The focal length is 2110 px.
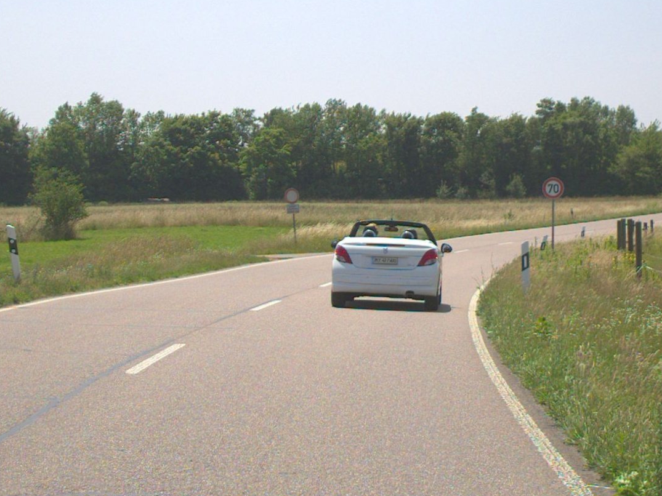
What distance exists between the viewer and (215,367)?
63.0ft

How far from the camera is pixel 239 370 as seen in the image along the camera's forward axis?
62.4ft

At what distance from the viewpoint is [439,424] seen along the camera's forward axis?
1452cm

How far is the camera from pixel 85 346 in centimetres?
2130

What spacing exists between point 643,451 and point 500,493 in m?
0.90

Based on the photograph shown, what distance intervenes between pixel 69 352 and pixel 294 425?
6436mm

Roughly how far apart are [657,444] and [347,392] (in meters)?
5.84

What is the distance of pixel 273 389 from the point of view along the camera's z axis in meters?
17.2

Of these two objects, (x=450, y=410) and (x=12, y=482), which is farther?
(x=450, y=410)

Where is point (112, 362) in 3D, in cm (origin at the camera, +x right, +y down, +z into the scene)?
(-204, 106, 1964)

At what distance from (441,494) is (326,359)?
30.9ft

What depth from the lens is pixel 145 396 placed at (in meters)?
16.3

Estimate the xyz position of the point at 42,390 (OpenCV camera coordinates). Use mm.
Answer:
(-2283, 1122, 16662)

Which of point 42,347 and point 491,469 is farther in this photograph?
point 42,347

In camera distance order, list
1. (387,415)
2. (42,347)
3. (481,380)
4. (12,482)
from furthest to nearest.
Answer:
(42,347), (481,380), (387,415), (12,482)

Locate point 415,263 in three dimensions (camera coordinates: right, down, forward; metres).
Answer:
(1.27, 0.22, 31.61)

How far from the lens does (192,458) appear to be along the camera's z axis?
12.4 metres

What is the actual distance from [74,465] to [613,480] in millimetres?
3031

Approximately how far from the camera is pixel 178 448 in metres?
13.0

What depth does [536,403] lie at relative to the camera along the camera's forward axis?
16316 millimetres

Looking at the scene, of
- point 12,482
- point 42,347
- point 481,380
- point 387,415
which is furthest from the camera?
point 42,347

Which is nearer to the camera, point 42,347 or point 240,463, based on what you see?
point 240,463

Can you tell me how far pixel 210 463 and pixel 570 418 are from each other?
12.2ft
